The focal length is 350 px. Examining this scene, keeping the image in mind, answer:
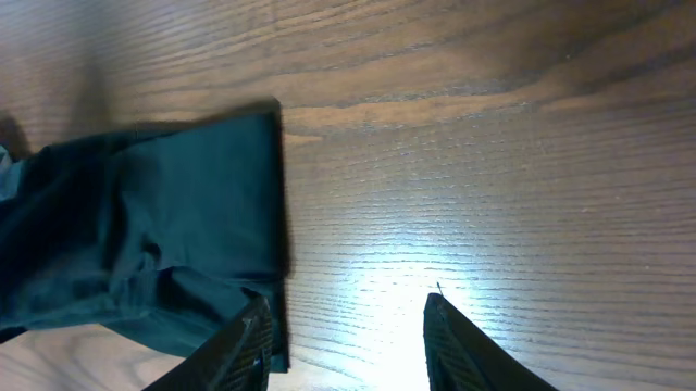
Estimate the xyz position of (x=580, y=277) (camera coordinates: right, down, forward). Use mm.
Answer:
(131, 46, 194)

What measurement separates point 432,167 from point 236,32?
0.18m

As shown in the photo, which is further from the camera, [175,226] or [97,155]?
[97,155]

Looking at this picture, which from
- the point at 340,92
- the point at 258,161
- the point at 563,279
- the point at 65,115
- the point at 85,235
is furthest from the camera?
the point at 65,115

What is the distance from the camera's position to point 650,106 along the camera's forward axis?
174 millimetres

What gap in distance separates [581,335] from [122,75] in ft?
1.38

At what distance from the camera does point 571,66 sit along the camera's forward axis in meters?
0.19

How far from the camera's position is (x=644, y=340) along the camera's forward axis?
0.607ft

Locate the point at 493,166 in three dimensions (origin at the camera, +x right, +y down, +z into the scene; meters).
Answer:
(0.087, -0.016, 0.207)

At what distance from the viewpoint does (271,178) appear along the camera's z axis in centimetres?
26.9

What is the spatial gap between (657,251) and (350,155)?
178 millimetres

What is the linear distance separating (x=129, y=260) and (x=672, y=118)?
0.41 m

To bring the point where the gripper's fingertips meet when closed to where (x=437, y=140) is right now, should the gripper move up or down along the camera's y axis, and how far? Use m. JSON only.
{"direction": "up", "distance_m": 0.068}

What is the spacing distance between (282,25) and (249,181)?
119mm

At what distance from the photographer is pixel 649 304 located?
7.17 inches

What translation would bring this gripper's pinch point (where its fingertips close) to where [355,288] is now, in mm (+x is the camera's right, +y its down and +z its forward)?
(8, 33, 159)

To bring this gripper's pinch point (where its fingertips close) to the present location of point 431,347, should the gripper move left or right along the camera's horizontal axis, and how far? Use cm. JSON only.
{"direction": "right", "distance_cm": 2.2}

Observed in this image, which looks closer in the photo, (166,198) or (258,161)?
(258,161)

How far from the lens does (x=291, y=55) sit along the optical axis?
0.26m

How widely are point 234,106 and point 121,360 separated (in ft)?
1.03

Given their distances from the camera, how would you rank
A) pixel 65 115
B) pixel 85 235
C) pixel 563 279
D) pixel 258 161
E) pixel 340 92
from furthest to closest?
1. pixel 65 115
2. pixel 85 235
3. pixel 258 161
4. pixel 340 92
5. pixel 563 279

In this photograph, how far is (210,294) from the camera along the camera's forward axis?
0.30 m

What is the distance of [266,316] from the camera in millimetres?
90

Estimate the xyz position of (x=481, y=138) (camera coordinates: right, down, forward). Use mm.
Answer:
(81, -33, 208)

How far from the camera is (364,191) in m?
0.24

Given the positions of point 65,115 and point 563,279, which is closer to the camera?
point 563,279

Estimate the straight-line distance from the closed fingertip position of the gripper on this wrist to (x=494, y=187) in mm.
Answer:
149
